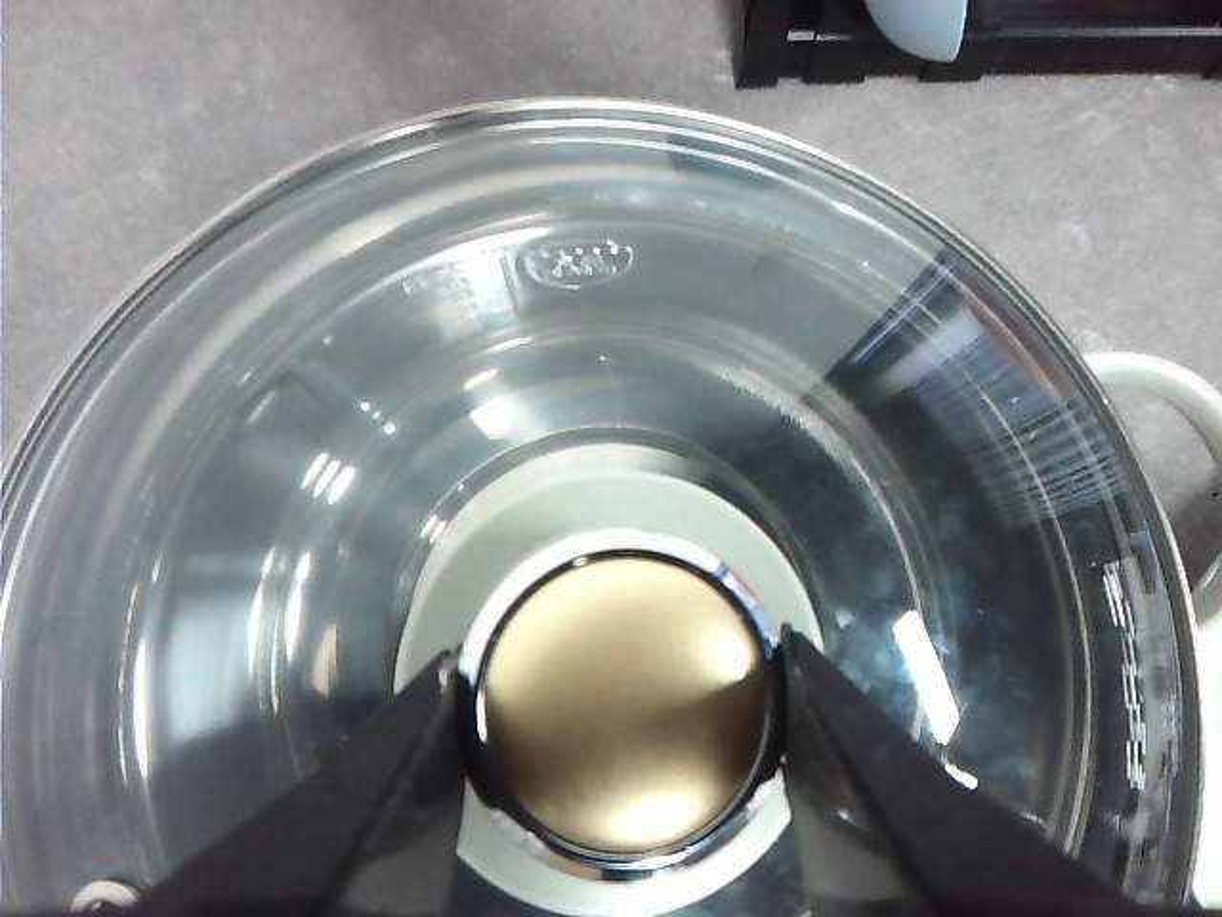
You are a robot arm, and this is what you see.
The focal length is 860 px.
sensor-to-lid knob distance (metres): 0.112
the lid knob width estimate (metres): 0.040
